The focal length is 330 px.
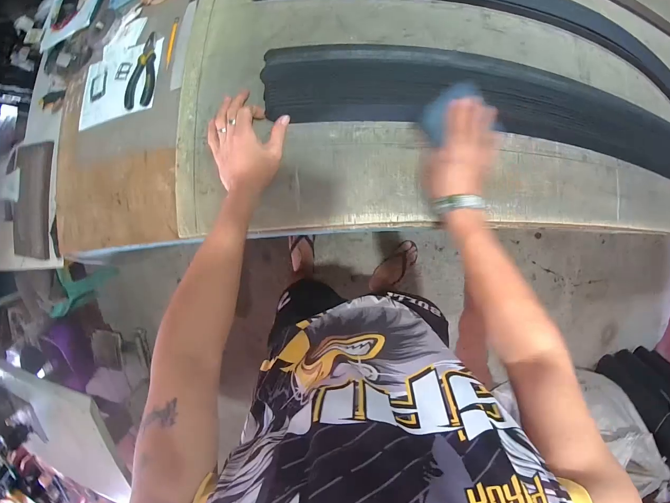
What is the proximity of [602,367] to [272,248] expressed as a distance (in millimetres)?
1983

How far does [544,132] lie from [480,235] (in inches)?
9.64

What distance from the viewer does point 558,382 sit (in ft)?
0.799

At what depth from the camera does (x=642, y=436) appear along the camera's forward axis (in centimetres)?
70.0

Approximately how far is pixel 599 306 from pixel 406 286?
3.741ft

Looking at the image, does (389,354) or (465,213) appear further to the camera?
(465,213)

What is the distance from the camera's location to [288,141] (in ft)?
1.546

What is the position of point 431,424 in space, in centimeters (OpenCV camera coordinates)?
(7.2, 13.8, 22.4)

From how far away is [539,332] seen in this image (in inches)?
12.09

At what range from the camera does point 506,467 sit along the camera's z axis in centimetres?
16.9

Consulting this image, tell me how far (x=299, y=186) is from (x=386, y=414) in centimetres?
34.7

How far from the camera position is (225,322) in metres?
0.347

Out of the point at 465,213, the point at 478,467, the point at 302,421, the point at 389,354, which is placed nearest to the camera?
the point at 478,467

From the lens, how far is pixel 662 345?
1.261 meters

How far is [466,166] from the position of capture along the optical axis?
423 mm

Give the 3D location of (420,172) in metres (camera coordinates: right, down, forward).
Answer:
(0.124, -0.119, 0.466)

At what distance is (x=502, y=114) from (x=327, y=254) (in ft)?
3.123

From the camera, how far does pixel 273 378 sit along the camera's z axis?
0.387 metres

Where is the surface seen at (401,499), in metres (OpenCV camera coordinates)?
(0.033, 0.150, 0.152)

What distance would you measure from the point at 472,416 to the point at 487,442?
1.07 inches

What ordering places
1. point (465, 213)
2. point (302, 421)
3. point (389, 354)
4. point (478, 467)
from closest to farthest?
point (478, 467)
point (302, 421)
point (389, 354)
point (465, 213)

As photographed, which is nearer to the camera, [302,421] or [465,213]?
[302,421]

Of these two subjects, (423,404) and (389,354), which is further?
(389,354)
